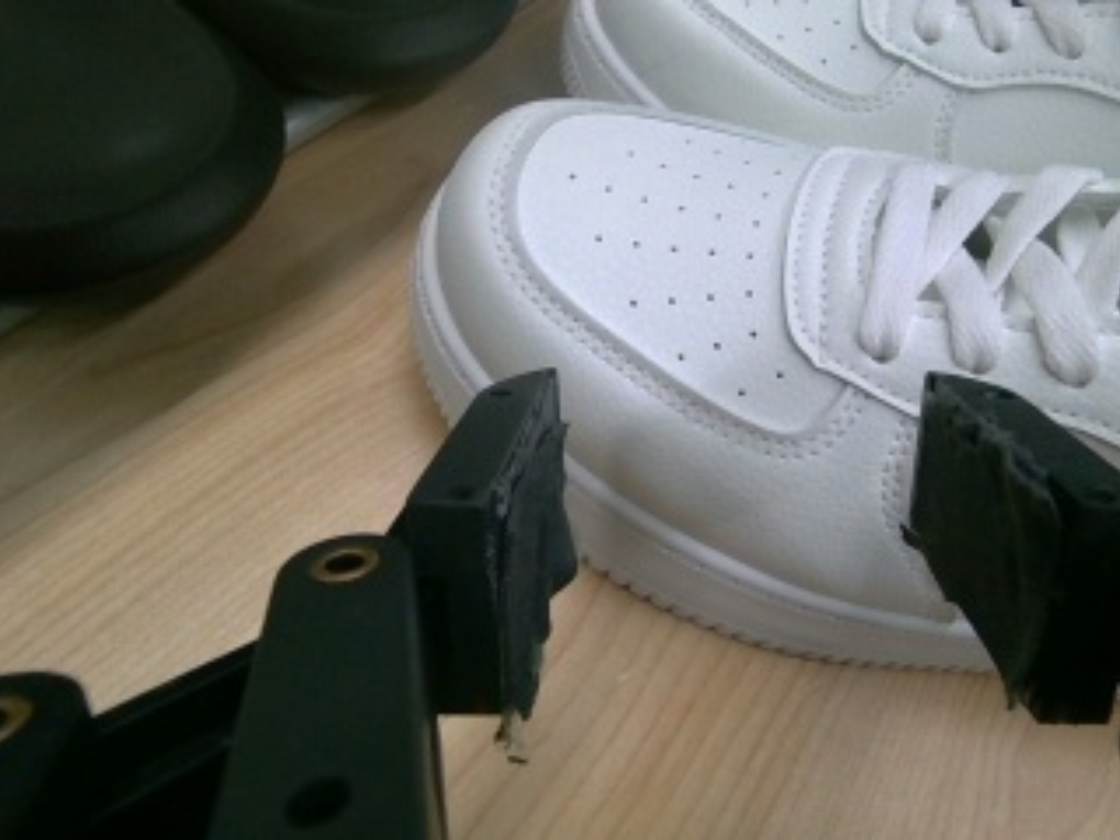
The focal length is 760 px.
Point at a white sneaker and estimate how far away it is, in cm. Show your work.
Location: (684, 257)
Endpoints: (896, 664), (932, 164)
Size in pixels = √((932 - 896)² + (664 - 164)²) = 501 px
Actual size ≈ 10.0 cm
Depth = focal length · actual size / size in pixels = 760 · 10.0 / 501 = 15.2 cm
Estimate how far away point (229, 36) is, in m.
0.177
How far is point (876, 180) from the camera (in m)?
0.142
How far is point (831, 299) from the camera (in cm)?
13.2
